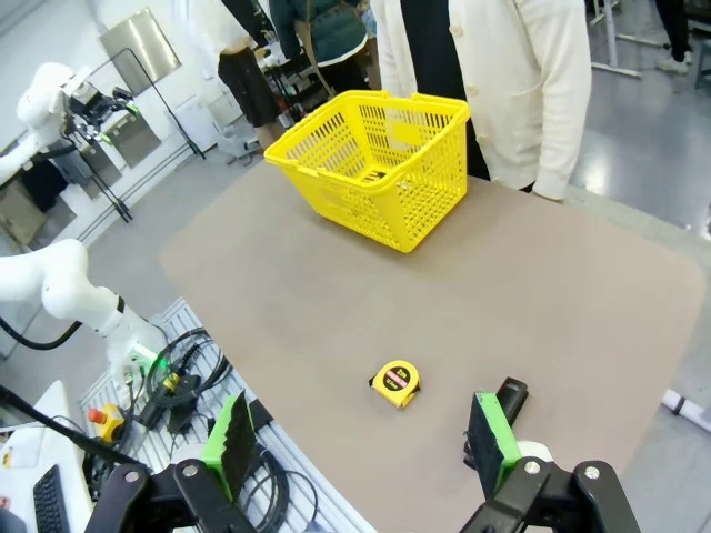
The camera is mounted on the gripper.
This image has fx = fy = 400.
Prompt: please estimate depth for the spot at pixel (104, 179)
Answer in mm. Just the number.
Response: 3690

Prompt: What's the depth to the spot at pixel (569, 104)? Answer in mm. Just the number.
Response: 579

Prompt: Please tell me the depth of the spot at pixel (689, 158) as seen from the camera. Answer in mm. Just the number.
Response: 1666

Prompt: Please compare the spot at pixel (326, 329) and the spot at pixel (121, 399) and say which is nearer to the camera.
Response: spot at pixel (326, 329)

